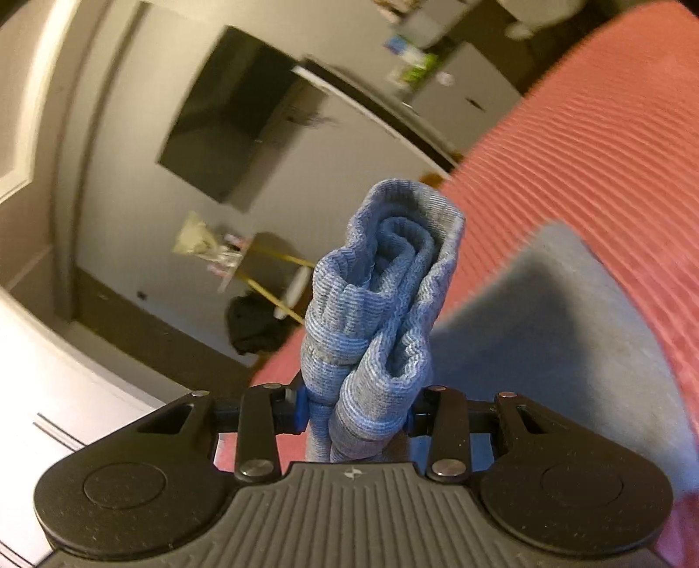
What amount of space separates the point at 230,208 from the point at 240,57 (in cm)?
98.3

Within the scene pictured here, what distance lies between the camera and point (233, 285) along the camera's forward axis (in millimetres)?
2342

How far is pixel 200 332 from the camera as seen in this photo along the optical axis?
272.0cm

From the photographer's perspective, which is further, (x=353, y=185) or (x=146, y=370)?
(x=146, y=370)

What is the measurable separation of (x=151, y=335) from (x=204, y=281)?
40.18 inches

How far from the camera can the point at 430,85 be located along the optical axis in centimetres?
110.0

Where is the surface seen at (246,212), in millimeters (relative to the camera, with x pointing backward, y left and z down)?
(-2006, 712, -570)

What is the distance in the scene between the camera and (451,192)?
52.6 cm

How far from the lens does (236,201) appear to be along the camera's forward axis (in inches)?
76.90

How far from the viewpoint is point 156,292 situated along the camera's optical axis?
2.454 metres

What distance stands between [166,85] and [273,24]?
29.79 inches

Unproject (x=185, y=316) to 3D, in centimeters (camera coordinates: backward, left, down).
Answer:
(-262.2, 149.8, 14.7)

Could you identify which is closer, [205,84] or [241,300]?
[205,84]

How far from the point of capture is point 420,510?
0.162 feet

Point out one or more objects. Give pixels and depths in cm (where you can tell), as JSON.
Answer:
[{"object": "wall-mounted dark screen", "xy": [227, 117], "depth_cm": 153.1}, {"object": "pants", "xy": [385, 297]}, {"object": "bedspread", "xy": [612, 153], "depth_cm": 25.4}, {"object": "grey fabric", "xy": [568, 349], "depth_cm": 19.6}]

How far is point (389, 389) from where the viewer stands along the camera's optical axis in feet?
0.287

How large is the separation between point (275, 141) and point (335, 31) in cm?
73.5

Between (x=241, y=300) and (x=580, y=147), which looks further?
(x=241, y=300)
